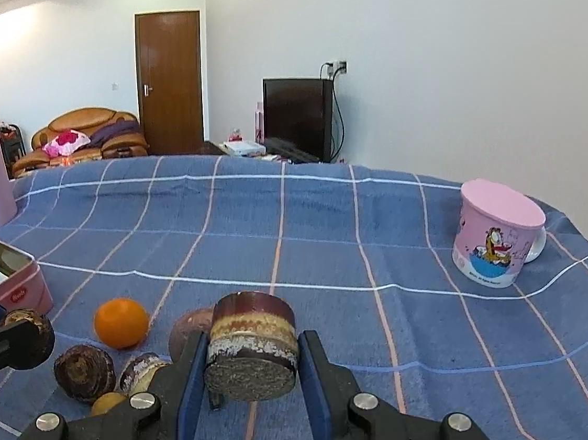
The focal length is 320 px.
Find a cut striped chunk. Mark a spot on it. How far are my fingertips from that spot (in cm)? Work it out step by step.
Where the fingertips would meet: at (252, 344), depth ≈ 12.9 cm
Cut striped chunk: at (251, 346), depth ≈ 10.1 cm
Forward = object depth - fingertip depth = 10.1 - 12.9 = -2.8 cm
Right of the fingertips ≈ -0.1 cm
Down from the fingertips ≈ -0.7 cm
Total distance = √(forward² + right² + down²) = √((-2.8)² + (-0.1)² + (-0.7)²) = 2.9 cm
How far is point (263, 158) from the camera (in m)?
1.959
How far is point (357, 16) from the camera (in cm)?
118.5
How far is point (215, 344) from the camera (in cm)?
10.6
